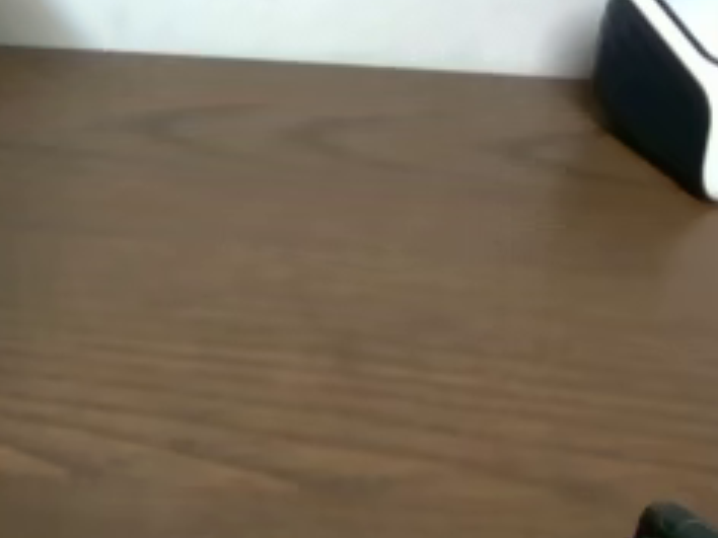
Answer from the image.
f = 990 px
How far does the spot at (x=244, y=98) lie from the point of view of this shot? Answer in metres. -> Roughly 0.562 metres.
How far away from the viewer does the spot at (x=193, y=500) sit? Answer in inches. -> 12.5 inches from the camera.
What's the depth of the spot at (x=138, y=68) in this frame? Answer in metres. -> Its depth is about 0.581 metres.
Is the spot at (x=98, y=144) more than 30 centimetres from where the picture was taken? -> yes
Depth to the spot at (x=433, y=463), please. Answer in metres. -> 0.347 metres from the camera.
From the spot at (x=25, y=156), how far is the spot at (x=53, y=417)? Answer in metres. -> Straight line: 0.190 metres.
